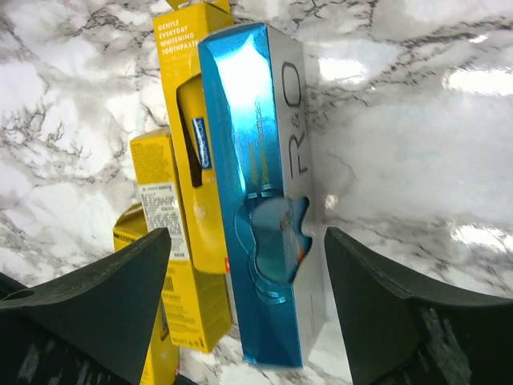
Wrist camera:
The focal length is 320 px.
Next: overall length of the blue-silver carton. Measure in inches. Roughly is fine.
7 inches
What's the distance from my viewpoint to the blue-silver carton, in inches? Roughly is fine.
6 inches
